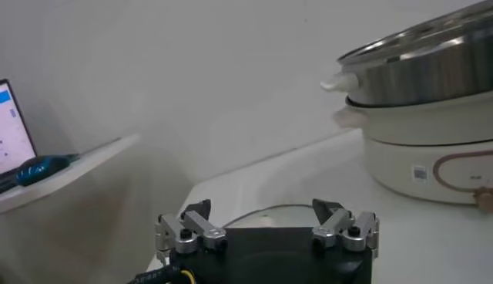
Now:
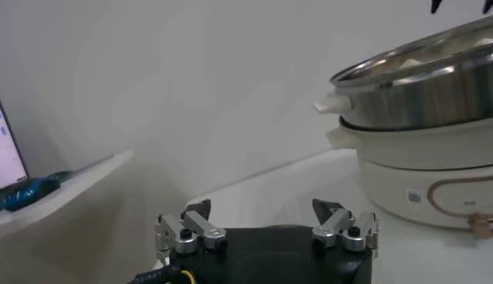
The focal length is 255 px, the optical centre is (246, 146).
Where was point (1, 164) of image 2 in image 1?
[12, 146]
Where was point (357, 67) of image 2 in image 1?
[366, 48]
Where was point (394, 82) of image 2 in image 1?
[402, 56]
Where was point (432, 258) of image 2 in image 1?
[435, 232]
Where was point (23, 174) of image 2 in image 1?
[32, 155]
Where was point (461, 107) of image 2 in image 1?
[470, 79]
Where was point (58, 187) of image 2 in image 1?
[67, 165]
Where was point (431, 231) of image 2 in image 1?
[435, 207]
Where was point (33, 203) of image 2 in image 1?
[44, 179]
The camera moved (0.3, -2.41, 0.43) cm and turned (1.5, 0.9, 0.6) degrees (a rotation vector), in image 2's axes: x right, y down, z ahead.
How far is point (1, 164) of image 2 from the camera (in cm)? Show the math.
Same point in image 1: (12, 146)
Lens distortion: small
With the camera's turn undone = (12, 146) rotated by (-1.5, -0.9, -0.6) degrees = (4, 155)
Parallax in y = 155 − 164 = -9 px, too small to triangulate
Depth by eye ≈ 67.5 cm
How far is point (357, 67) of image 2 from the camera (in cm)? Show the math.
Same point in image 1: (366, 48)
Lens distortion: small
With the camera's turn undone = (366, 48) rotated by (-1.5, -0.9, -0.6) degrees = (359, 55)
Parallax in y = 55 − 67 = -12 px
Pixels from centre = 55 − 146 = -91 px
Depth = (focal length × move down − pixels from centre × move ahead) / parallax = (255 × (-2.41) − (-91) × 0.43) / (-12) = (-614.55 − (-39.13)) / (-12) = -575.42 / (-12) = 48.0 cm
